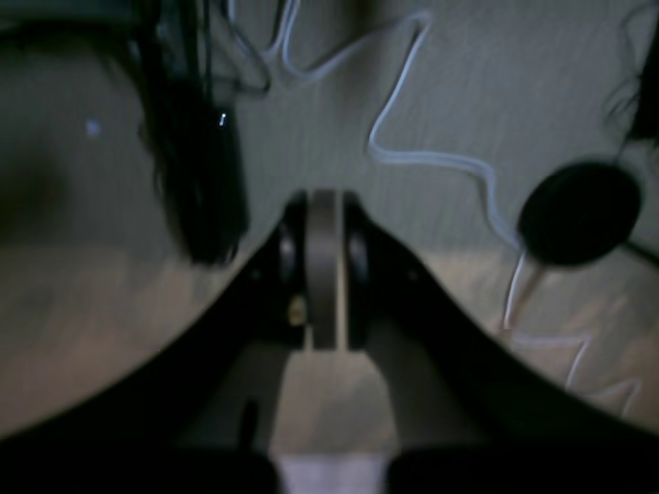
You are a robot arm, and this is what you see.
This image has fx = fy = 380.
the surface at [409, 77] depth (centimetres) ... 57.3
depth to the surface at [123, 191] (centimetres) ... 61.0
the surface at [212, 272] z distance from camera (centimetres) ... 68.6
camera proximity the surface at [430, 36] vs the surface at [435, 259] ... surface at [430, 36]
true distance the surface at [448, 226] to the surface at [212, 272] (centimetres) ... 44.0
